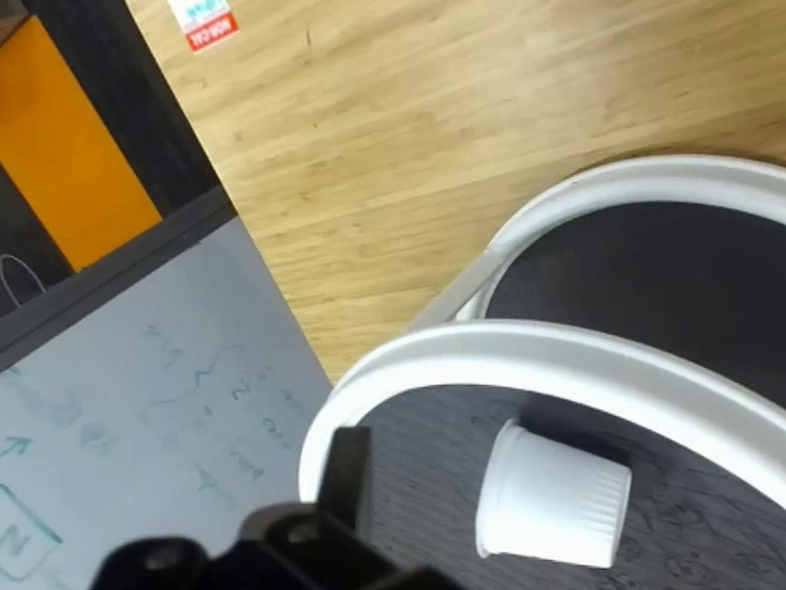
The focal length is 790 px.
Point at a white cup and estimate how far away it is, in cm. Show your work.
Position in the image: (555, 496)
Opposite edges: (481, 484), (625, 514)
Apparent span = √((625 − 481)² + (514 − 484)²) = 147 px
Real span ≈ 4.9 cm
Depth = focal length × real span ÷ apparent span = 790 × 4.9 ÷ 147 = 26.3 cm
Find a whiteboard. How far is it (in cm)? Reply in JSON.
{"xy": [77, 486], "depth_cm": 95.4}
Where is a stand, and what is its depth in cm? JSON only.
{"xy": [614, 362], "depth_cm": 25.8}
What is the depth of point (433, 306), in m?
0.426
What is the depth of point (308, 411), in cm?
122.0
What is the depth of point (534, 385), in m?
0.268
